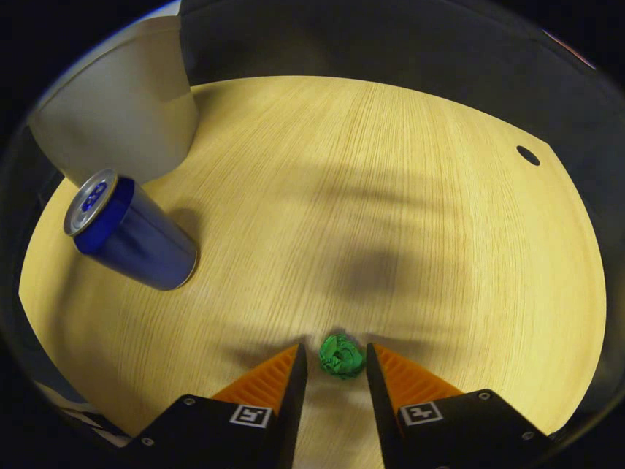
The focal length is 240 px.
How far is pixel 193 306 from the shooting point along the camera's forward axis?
188mm

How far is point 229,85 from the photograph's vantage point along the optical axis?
0.433 metres

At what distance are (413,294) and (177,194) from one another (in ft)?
0.946

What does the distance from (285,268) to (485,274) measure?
0.194 meters

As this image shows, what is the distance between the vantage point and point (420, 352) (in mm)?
155

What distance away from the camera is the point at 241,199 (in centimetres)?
24.3

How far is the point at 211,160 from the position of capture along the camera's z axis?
28.3 cm

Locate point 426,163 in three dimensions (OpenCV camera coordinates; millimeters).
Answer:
(140, -103, 258)

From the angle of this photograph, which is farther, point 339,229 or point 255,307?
point 339,229

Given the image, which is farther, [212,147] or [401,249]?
[212,147]

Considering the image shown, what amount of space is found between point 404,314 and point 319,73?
0.559m

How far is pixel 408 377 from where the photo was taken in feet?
0.311

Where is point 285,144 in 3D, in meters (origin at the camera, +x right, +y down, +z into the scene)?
(-0.036, -0.133, 0.286)

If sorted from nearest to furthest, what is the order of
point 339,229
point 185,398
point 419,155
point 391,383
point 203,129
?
point 185,398, point 391,383, point 339,229, point 419,155, point 203,129

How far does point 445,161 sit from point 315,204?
7.30 inches

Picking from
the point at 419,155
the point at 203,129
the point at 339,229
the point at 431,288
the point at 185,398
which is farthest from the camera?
the point at 203,129

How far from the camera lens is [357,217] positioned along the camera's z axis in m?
0.222

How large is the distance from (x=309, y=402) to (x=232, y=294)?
0.123 metres

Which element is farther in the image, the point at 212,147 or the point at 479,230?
the point at 212,147

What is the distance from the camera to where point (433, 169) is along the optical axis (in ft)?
0.829

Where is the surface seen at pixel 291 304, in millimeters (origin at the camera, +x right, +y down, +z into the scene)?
(-18, 64, 184)

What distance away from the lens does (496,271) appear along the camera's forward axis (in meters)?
0.183

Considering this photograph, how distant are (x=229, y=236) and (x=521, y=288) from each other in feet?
1.022
